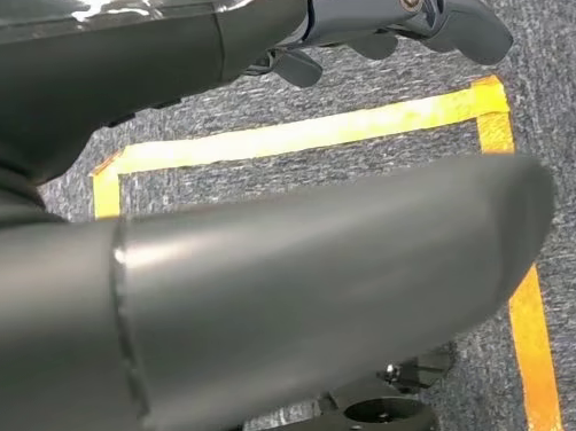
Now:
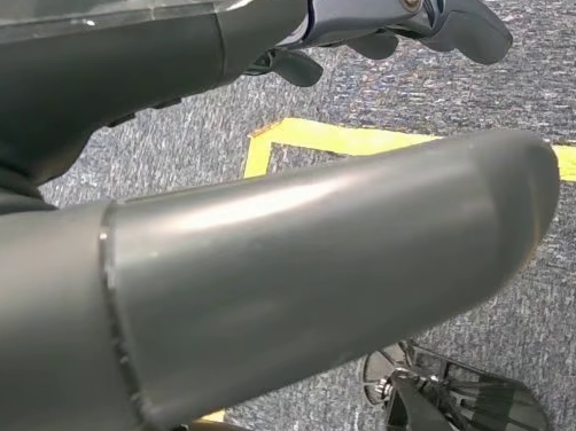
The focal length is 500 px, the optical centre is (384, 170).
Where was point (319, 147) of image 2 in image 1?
[171, 165]
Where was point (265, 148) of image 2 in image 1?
[112, 182]
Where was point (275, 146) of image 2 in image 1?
[123, 177]
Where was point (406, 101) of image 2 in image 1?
[248, 99]
